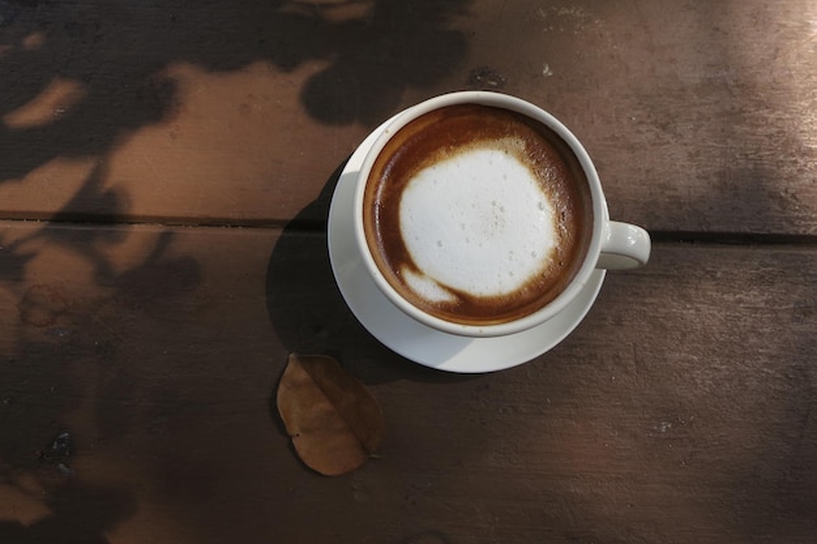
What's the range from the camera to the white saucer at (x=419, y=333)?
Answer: roughly 0.421m
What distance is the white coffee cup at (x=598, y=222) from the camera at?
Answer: roughly 0.392m
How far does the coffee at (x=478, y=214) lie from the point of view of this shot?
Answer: roughly 0.401m
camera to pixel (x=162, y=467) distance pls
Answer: roughly 0.438m
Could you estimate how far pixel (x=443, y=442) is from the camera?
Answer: roughly 0.441m
